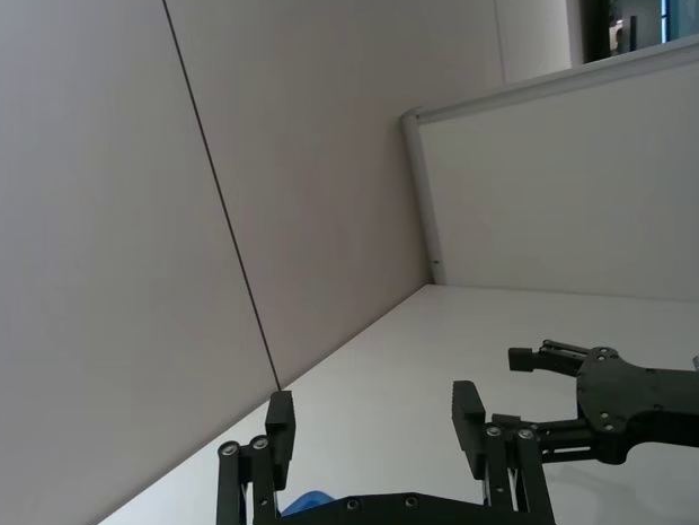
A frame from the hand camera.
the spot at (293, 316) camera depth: 667 mm.
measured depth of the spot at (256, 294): 616 mm.
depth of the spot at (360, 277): 773 mm.
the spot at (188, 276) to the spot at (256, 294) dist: 105 mm.
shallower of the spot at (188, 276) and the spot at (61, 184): The spot at (61, 184).
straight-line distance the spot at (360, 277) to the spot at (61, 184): 465 mm.
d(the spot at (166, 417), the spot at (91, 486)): 95 mm.
